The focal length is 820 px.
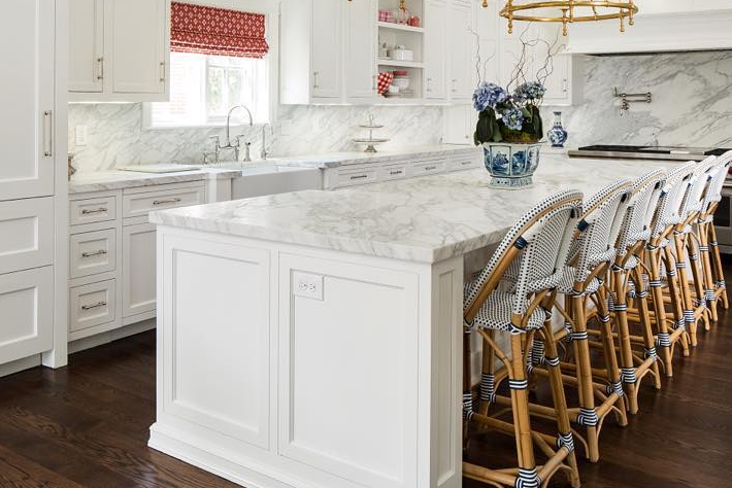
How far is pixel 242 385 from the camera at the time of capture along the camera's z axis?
8.89 feet

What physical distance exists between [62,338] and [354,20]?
133 inches

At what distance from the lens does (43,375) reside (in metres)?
3.80

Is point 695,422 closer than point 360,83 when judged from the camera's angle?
Yes

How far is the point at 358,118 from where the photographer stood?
6.94 meters

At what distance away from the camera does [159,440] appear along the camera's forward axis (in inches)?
117

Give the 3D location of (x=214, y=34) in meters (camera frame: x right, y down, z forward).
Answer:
(-0.99, -1.37, 5.34)

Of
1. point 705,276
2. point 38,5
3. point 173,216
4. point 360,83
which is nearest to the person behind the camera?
point 173,216

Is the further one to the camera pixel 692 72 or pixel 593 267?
pixel 692 72

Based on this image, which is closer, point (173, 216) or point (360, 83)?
point (173, 216)

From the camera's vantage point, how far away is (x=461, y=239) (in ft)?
7.61

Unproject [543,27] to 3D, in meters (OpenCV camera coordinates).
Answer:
(1.65, -2.02, 7.58)

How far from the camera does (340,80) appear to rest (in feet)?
20.0

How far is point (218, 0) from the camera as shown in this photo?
5.35m

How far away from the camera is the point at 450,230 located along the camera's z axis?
97.5 inches

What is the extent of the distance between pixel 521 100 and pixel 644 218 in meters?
0.77

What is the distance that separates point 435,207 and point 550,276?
0.64 metres

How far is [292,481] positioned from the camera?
8.45 ft

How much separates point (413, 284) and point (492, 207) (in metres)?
0.92

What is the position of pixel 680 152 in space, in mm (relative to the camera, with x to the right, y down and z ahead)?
(2510, -729, 6524)

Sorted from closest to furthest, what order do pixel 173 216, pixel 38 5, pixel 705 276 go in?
pixel 173 216 < pixel 38 5 < pixel 705 276

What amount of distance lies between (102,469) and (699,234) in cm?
350

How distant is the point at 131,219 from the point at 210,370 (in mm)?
1726
